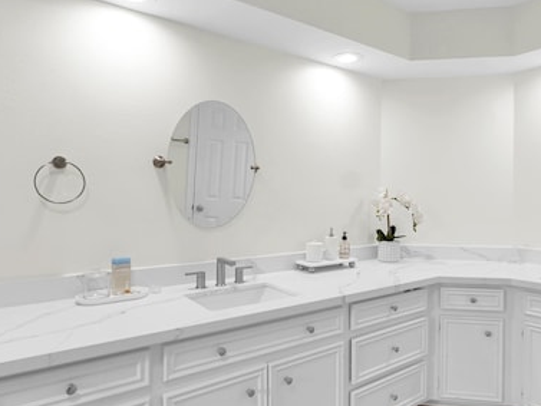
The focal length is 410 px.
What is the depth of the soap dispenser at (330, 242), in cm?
263.1
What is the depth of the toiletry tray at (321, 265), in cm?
248.1
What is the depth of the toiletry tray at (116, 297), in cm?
171.5
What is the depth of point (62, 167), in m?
1.74
